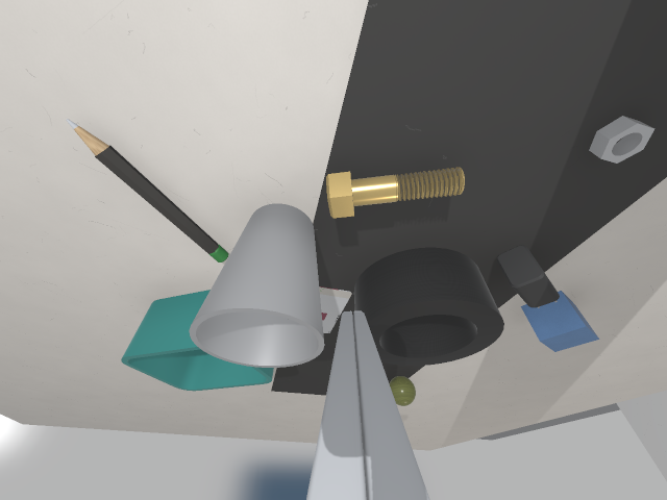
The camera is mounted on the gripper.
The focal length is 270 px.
Q1. Work out how far left or right the nut is from the claw.
A1. right: 14.9cm

Q2. I need the approach-axis distance from the fingertips to the bin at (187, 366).
A2. 5.0cm

Q3. how much further does the gripper need to advance to be level with the cup
A3. 0.8cm

Q4. Along the line the hand is pointing, how far ahead of the fingertips does the bolt lie?
A4. 6.1cm

Q5. Under 20cm from my fingertips to the spot at (403, 226)? Return a boolean.
A5. true

